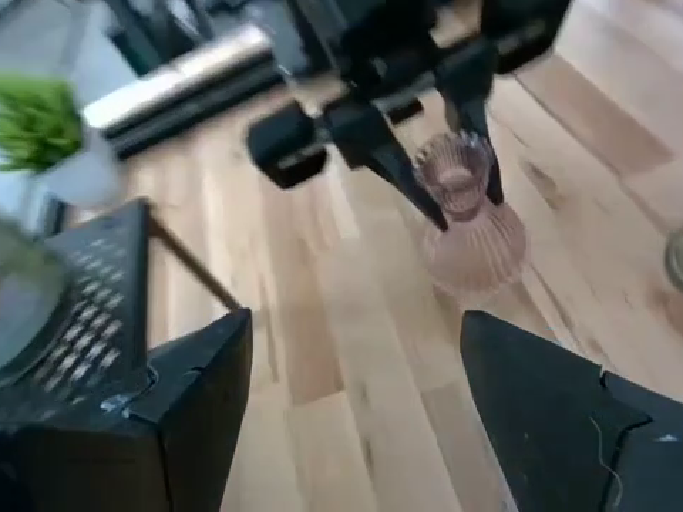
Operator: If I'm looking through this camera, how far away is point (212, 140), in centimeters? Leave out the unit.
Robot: 57.8
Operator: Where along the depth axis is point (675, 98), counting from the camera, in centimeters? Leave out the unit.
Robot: 37.0
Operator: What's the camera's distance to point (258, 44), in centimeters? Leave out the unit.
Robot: 68.4
